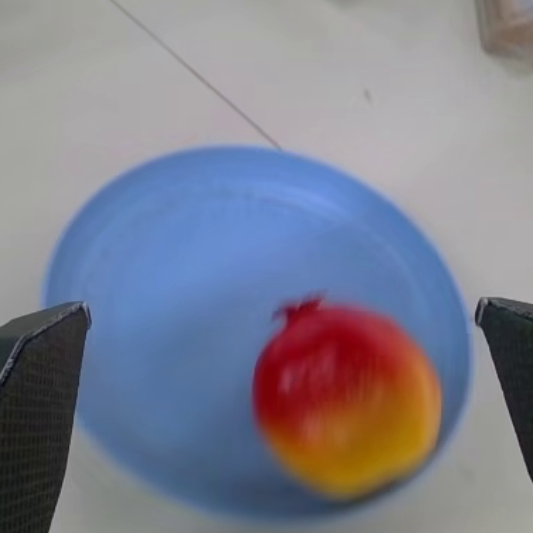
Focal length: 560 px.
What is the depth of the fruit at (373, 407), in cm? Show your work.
Real size ≈ 6.8 cm
Endpoints: (255, 384), (440, 421)
Size in pixels = √((440 − 255)² + (421 − 384)²) = 189 px
Distance = focal length × real size ÷ size in pixels = 560 × 6.8 ÷ 189 = 20.1 cm
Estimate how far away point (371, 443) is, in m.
0.185
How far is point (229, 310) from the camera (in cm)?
26.9
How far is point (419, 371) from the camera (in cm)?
19.6
